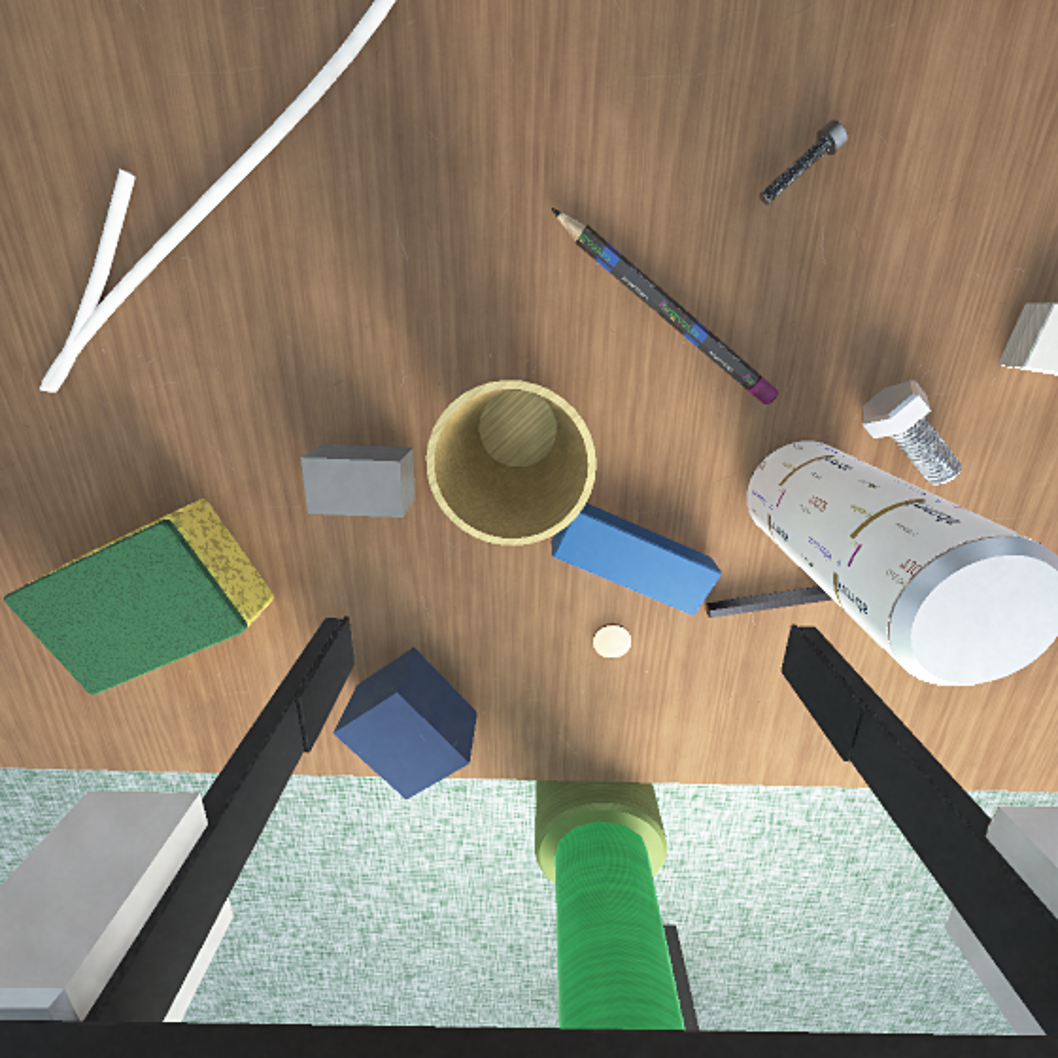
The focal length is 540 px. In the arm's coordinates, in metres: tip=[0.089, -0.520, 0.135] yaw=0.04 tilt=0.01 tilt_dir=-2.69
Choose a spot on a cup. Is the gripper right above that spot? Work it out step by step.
Cup: pixel (511, 463)
Going straight down, the gripper lands at: (553, 471)
Gap right in the image ≈ -0.021 m
Gap up in the image ≈ -0.004 m
Image right, in the arm's axes = (cos(yaw), sin(yaw)) = (cos(0.04), sin(0.04)) = (0.999, 0.040)
Image up, in the arm's axes = (-sin(yaw), cos(yaw)) = (-0.040, 0.999)
Move = gap right × image right + gap up × image up = -0.021 × (0.999, 0.040) + (-0.004) × (-0.040, 0.999) = (-0.021, -0.005) m
Target = tip + move = (0.089, -0.520) + (-0.021, -0.005) = (0.068, -0.525) m
Distance to move = √((-0.021)² + (-0.005)²) = 0.022 m
Lined up (within 0.02 m)? 0.022 ≥ 0.02, so no
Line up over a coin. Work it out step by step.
Coin: pixel (611, 641)
Going straight down, the gripper lands at: (553, 471)
Gap right in the image ≈ 0.040 m
Gap up in the image ≈ -0.112 m
Image right, in the arm's axes = (cos(yaw), sin(yaw)) = (cos(0.04), sin(0.04)) = (0.999, 0.040)
Image up, in the arm's axes = (-sin(yaw), cos(yaw)) = (-0.040, 0.999)
Move = gap right × image right + gap up × image up = 0.040 × (0.999, 0.040) + (-0.112) × (-0.040, 0.999) = (0.044, -0.110) m
Target = tip + move = (0.089, -0.520) + (0.044, -0.110) = (0.133, -0.630) m
Distance to move = √(0.044² + (-0.110)²) = 0.118 m
Lined up before the move (within 0.02 m)? 0.118 ≥ 0.02, so no
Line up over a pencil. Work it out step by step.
Pencil: pixel (667, 308)
Going straight down, the gripper lands at: (553, 471)
Gap right in the image ≈ 0.051 m
Gap up in the image ≈ 0.072 m
Image right, in the arm's axes = (cos(yaw), sin(yaw)) = (cos(0.04), sin(0.04)) = (0.999, 0.040)
Image up, in the arm's axes = (-sin(yaw), cos(yaw)) = (-0.040, 0.999)
Move = gap right × image right + gap up × image up = 0.051 × (0.999, 0.040) + 0.072 × (-0.040, 0.999) = (0.048, 0.074) m
Target = tip + move = (0.089, -0.520) + (0.048, 0.074) = (0.137, -0.446) m
Distance to move = √(0.048² + 0.074²) = 0.088 m
Lined up before the move (within 0.02 m)? 0.088 ≥ 0.02, so no
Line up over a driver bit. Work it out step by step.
Driver bit: pixel (766, 601)
Going straight down, the gripper lands at: (553, 471)
Gap right in the image ≈ 0.124 m
Gap up in the image ≈ -0.079 m
Image right, in the arm's axes = (cos(yaw), sin(yaw)) = (cos(0.04), sin(0.04)) = (0.999, 0.040)
Image up, in the arm's axes = (-sin(yaw), cos(yaw)) = (-0.040, 0.999)
Move = gap right × image right + gap up × image up = 0.124 × (0.999, 0.040) + (-0.079) × (-0.040, 0.999) = (0.127, -0.074) m
Target = tip + move = (0.089, -0.520) + (0.127, -0.074) = (0.216, -0.594) m
Distance to move = √(0.127² + (-0.074)²) = 0.147 m
Lined up before the move (within 0.02 m)? 0.147 ≥ 0.02, so no
